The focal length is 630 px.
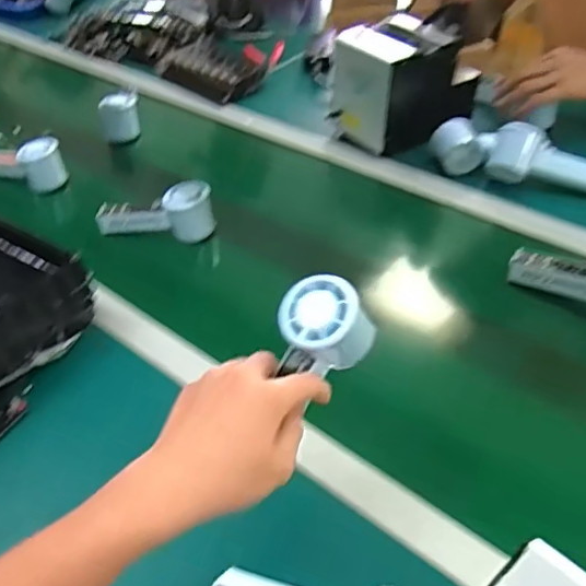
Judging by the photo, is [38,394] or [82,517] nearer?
[82,517]

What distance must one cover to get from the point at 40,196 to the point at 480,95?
2.293ft

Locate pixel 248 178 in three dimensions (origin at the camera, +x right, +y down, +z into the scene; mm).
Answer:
(-127, -320, 1767)

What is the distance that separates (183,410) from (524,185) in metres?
0.66

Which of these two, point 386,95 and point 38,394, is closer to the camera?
point 38,394

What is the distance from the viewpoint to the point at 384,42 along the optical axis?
0.89 meters

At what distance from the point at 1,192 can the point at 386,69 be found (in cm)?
60.0

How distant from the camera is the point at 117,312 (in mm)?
699

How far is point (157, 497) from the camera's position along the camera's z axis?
0.36m

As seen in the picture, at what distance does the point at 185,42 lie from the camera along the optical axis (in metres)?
1.25

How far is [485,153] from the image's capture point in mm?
878

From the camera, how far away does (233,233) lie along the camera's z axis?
184.7 cm

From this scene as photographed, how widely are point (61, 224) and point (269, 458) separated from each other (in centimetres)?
69.3

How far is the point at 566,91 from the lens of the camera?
93.3 cm

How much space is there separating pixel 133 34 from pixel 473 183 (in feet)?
2.48

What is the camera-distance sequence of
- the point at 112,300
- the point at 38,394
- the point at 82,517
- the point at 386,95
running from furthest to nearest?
the point at 386,95
the point at 112,300
the point at 38,394
the point at 82,517

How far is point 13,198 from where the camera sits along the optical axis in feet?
3.07

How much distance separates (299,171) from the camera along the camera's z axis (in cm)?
178.3

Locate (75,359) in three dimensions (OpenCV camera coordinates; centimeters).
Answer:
(-23.4, 7.1, 65.6)

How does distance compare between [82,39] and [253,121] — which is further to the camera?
[82,39]

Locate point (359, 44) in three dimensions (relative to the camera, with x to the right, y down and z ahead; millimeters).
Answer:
(89, -341, 884)

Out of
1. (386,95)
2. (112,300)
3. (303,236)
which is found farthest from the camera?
(303,236)

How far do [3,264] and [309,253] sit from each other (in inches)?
48.21
